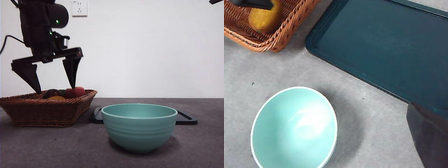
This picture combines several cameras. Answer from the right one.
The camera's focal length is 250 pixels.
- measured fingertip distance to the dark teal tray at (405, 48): 12 in
